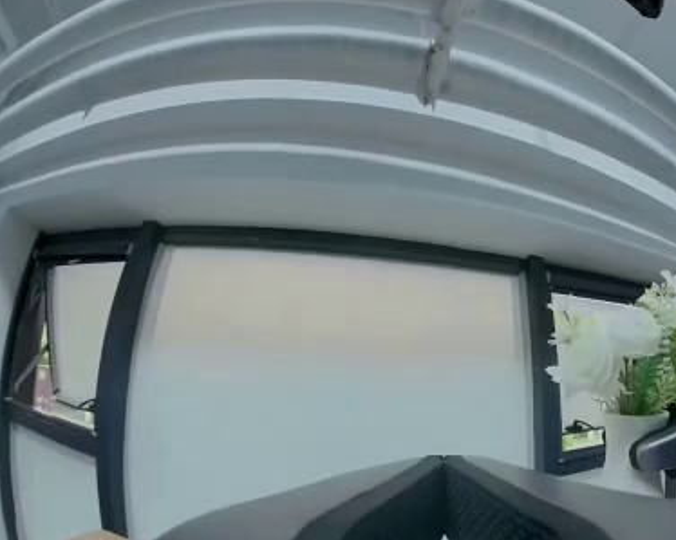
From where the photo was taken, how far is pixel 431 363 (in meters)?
0.901

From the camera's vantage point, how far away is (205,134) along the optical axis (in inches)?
38.71

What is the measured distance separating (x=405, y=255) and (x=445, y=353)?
16.08 inches

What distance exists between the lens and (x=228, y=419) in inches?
34.65

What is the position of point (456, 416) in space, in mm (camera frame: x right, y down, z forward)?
(397, 520, 811)

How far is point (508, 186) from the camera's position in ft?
2.745

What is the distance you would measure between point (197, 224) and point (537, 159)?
132.0 cm

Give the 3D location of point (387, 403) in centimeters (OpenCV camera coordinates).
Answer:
(15.1, 45.6, 85.6)

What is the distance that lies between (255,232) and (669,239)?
1920 mm

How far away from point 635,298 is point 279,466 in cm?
182.1

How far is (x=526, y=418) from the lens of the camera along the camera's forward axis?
2.524 ft

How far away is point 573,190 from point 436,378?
955 millimetres

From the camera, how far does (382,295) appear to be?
1025mm

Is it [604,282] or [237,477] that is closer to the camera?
[237,477]

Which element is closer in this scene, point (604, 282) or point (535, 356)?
point (535, 356)

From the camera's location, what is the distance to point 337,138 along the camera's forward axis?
0.929 metres

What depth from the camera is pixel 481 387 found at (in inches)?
33.26

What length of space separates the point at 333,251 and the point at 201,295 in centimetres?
53.2

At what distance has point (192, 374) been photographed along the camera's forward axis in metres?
0.956

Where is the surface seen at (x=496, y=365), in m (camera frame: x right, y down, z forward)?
(0.589, 0.360, 0.873)

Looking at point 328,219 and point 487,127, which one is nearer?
point 487,127
